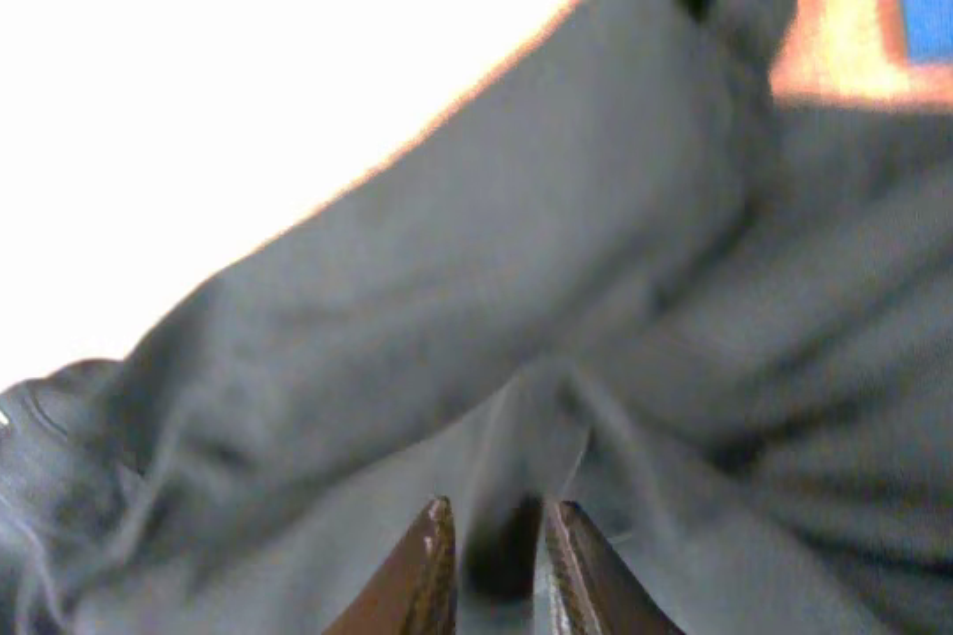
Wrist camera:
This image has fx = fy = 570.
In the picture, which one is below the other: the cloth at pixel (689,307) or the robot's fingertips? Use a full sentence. In the picture, the robot's fingertips are below the cloth at pixel (689,307).
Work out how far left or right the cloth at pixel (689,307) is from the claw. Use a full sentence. To line the gripper up with the cloth at pixel (689,307), it needs to move 5.1cm to the right.
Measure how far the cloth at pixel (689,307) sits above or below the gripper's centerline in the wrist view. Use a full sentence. In the gripper's frame, the cloth at pixel (689,307)'s up/down displacement from the approach line is 0.3cm up.
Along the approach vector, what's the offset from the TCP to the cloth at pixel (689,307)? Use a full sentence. The gripper's remaining advance to be level with the cloth at pixel (689,307) is 8.3cm.
